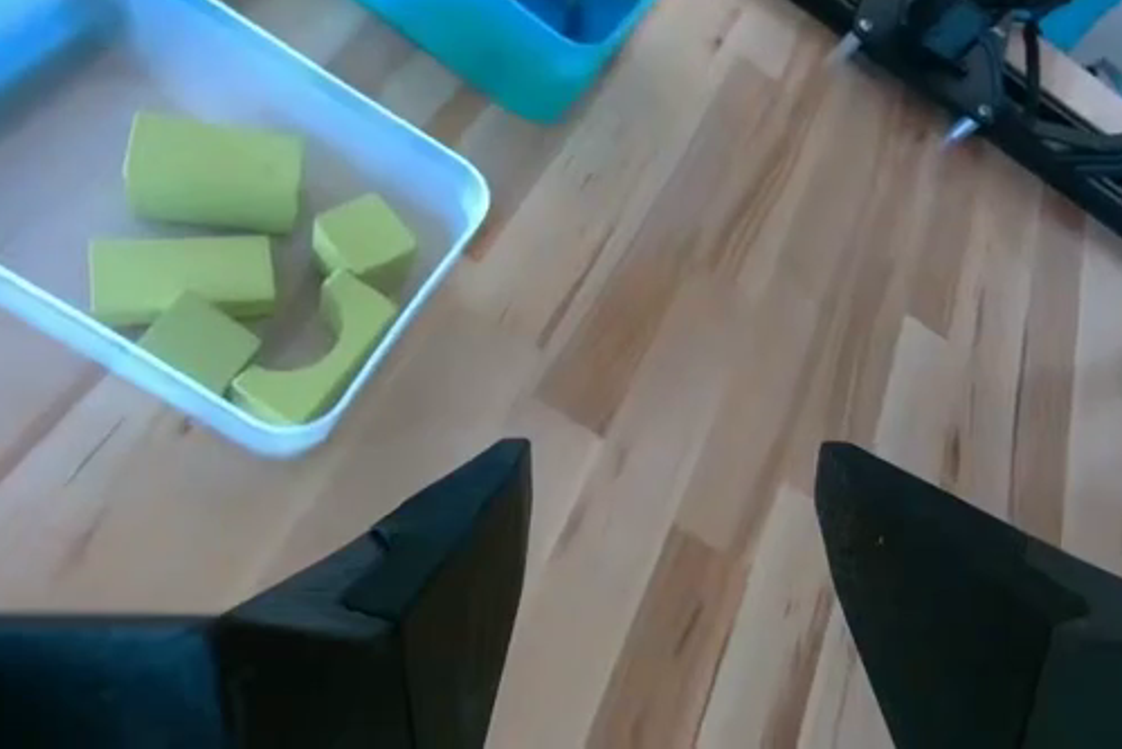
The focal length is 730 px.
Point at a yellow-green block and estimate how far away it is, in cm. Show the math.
Location: (198, 340)
Endpoints: (181, 370), (220, 312)
Size in the image = √((220 − 181)² + (370 − 312)²) = 70 px
Real size ≈ 2.3 cm
Depth = focal length × real size / size in the image = 730 × 2.3 / 70 = 24.0 cm
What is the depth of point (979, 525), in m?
0.079
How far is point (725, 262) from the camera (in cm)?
40.4
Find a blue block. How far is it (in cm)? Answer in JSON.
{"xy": [603, 5], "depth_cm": 40.3}
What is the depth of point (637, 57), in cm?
44.4
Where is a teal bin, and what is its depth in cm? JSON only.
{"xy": [534, 70], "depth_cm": 35.6}
